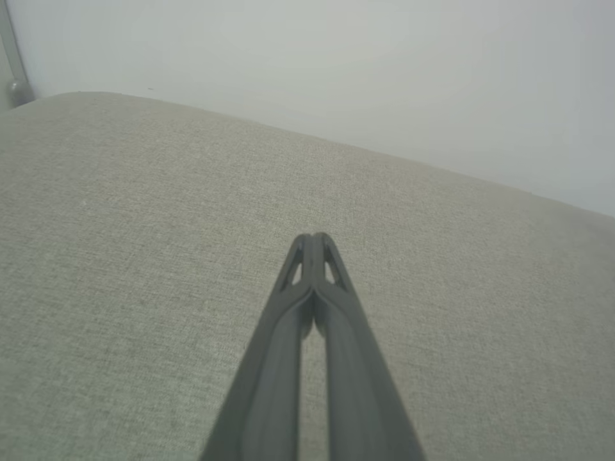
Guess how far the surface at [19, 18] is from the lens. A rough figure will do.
59 cm
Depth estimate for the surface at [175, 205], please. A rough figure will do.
26 cm
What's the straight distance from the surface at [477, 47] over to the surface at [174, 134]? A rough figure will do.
52 cm
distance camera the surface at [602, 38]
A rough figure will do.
47 cm
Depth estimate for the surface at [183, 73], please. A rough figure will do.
61 cm
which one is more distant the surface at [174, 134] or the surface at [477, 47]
the surface at [477, 47]
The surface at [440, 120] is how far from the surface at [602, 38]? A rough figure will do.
29 cm
